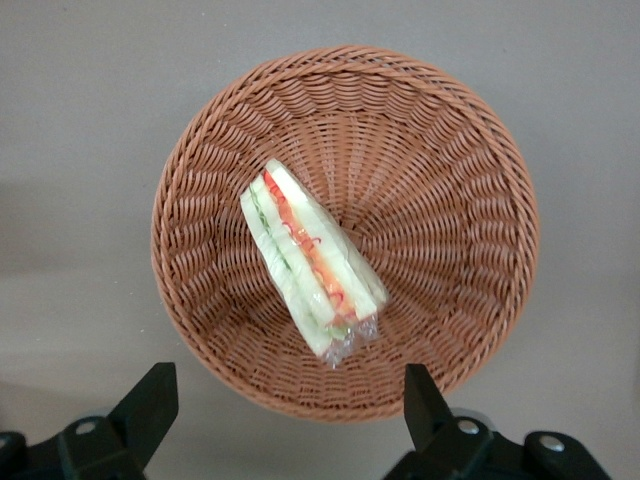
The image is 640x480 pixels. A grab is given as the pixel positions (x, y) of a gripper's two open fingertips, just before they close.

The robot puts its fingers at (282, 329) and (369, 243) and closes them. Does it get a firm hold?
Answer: Yes

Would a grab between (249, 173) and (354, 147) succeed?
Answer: No

